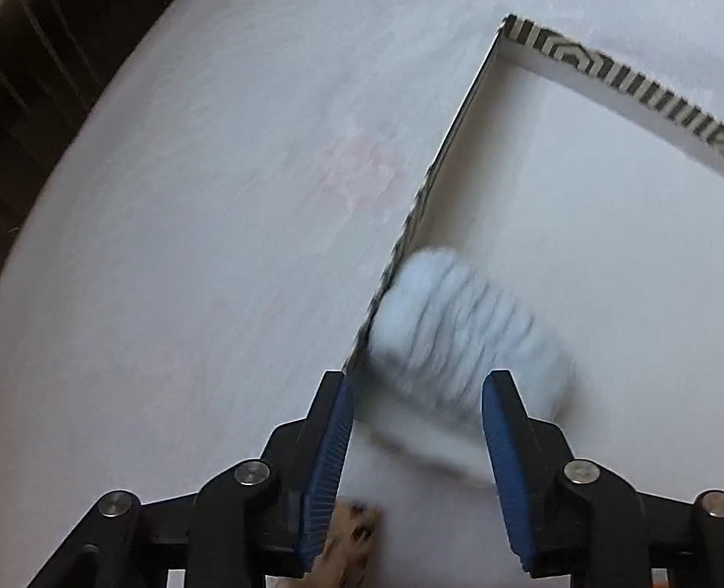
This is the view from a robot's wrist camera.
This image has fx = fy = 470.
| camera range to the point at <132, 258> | 20.3 centimetres |
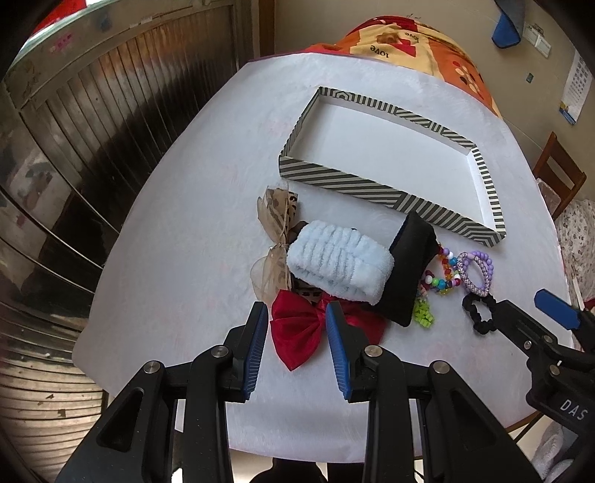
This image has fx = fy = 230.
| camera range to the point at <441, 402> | 4.8 centimetres |
